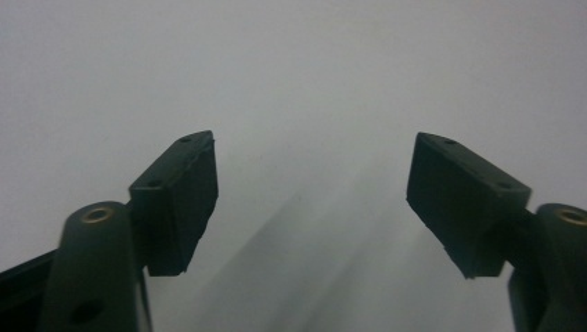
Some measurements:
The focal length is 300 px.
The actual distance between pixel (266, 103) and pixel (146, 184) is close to 4 inches.
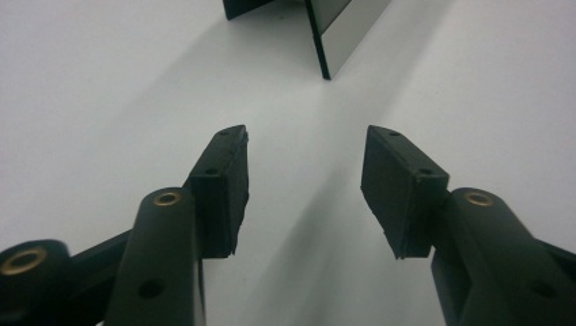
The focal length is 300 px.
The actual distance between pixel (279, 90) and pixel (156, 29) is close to 5 inches.
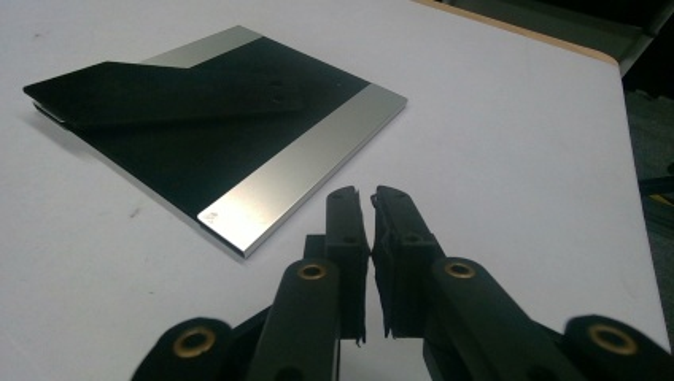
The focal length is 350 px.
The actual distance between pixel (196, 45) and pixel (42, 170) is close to 6 inches.
